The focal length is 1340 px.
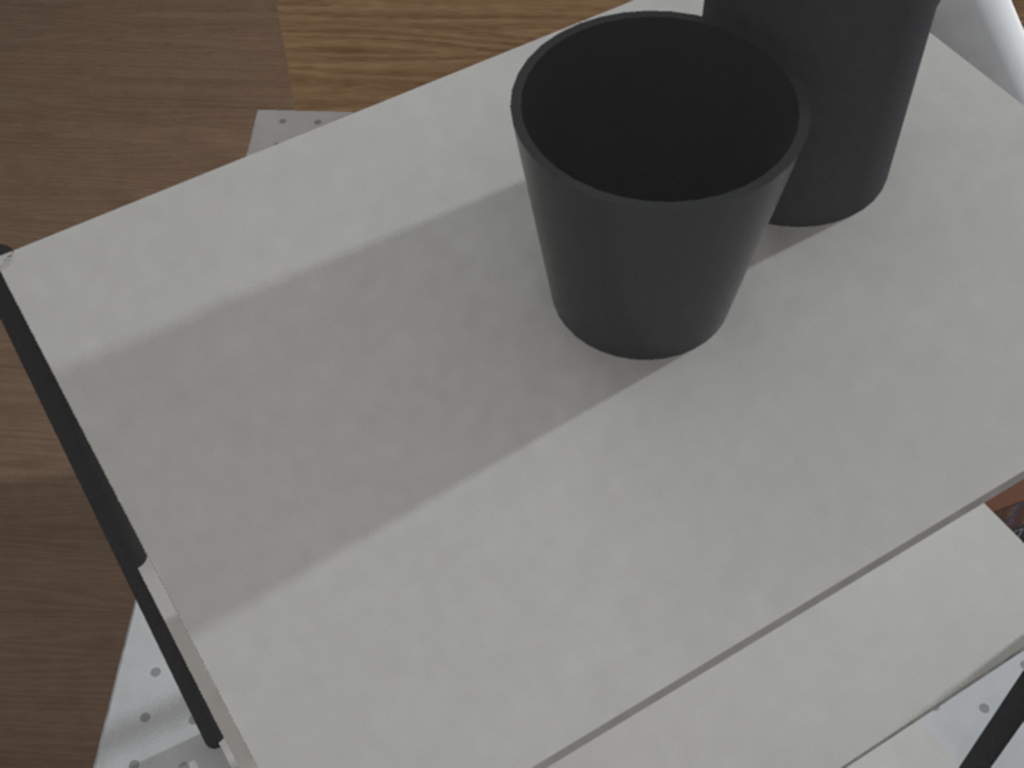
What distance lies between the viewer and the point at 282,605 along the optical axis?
37.5cm

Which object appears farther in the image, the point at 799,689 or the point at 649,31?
the point at 799,689

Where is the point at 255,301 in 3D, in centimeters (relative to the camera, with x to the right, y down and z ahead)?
(-8.5, -2.7, 44.4)

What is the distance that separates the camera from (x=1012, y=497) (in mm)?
798

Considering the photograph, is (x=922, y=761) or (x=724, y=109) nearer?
(x=724, y=109)

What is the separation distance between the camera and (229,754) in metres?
0.77

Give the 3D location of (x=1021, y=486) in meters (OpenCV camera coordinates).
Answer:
(0.305, 0.061, 0.803)

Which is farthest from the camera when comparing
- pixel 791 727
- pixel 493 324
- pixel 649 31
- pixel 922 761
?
pixel 922 761

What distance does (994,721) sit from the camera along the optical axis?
2.277 ft

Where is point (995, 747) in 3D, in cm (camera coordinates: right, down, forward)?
(25.5, 19.1, 70.6)

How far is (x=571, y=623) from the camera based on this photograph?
371mm

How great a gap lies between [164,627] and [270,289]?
0.902 feet

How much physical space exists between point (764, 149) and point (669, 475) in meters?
0.10

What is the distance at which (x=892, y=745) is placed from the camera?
76.7 cm

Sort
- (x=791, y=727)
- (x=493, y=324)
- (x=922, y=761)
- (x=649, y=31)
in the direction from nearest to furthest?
(x=649, y=31) < (x=493, y=324) < (x=791, y=727) < (x=922, y=761)

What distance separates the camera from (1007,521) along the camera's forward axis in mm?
811

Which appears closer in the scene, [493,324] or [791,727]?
[493,324]

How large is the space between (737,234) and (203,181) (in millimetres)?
204

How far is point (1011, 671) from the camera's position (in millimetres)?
801

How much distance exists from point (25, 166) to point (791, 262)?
1.92 meters

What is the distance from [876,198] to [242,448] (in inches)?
9.24

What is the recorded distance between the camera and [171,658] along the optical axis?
26.93 inches

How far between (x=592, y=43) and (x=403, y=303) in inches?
4.09
